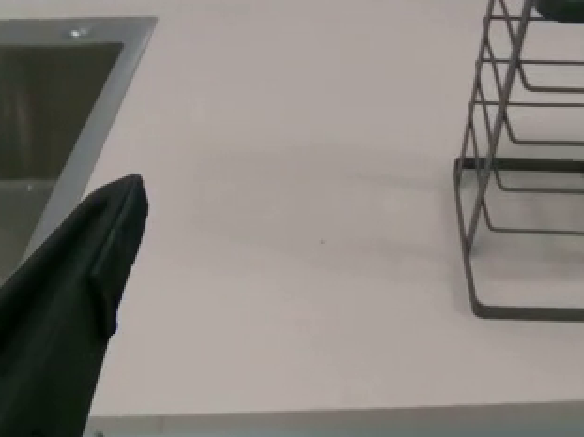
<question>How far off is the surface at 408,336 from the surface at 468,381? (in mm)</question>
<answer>44 millimeters</answer>
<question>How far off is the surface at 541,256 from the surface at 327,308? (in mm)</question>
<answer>150 millimeters</answer>
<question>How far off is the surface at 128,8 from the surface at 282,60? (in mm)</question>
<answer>222 millimeters</answer>
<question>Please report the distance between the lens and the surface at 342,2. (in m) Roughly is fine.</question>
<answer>0.72 meters</answer>
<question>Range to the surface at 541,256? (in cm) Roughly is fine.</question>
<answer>40 centimeters</answer>
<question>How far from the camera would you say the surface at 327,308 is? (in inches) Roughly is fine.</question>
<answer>15 inches</answer>
